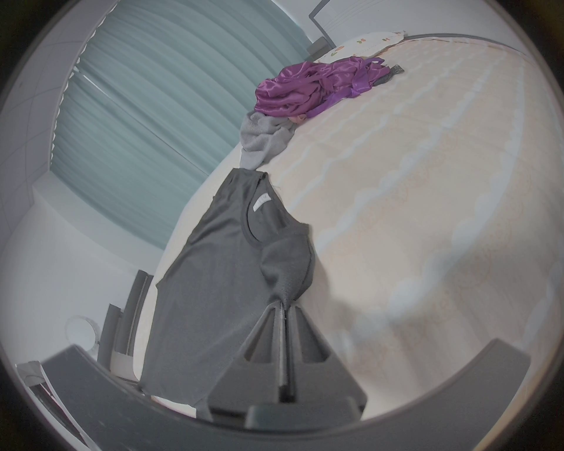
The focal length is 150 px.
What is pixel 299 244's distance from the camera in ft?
0.44

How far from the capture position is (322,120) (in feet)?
0.93

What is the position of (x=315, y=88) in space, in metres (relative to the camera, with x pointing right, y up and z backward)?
(0.077, 0.316, -0.276)

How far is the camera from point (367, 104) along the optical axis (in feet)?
0.66

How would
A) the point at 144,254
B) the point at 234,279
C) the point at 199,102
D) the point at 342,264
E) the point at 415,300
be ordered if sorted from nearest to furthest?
the point at 415,300 → the point at 342,264 → the point at 234,279 → the point at 199,102 → the point at 144,254

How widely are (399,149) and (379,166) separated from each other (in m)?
0.03

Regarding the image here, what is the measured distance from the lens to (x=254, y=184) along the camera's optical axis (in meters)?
0.30

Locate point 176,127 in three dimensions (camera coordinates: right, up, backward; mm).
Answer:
(-1037, 955, -1148)

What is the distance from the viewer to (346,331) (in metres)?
0.08

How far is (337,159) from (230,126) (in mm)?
1510

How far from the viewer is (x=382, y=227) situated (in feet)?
0.34

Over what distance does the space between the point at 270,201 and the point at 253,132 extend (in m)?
0.23

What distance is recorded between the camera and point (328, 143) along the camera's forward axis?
216 mm

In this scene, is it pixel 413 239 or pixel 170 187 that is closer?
pixel 413 239

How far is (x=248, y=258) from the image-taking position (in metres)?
0.19

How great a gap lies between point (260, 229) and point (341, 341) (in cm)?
15.6

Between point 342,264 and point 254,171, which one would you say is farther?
point 254,171

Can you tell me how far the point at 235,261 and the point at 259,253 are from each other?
5.4 cm

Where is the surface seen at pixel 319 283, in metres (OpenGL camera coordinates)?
(0.030, -0.048, -0.117)

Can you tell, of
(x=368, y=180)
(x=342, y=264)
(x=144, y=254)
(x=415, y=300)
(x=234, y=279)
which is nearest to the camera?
(x=415, y=300)

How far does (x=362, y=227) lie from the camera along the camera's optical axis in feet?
0.38

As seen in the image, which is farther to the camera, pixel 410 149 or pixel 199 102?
pixel 199 102

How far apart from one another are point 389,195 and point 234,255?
20.5cm
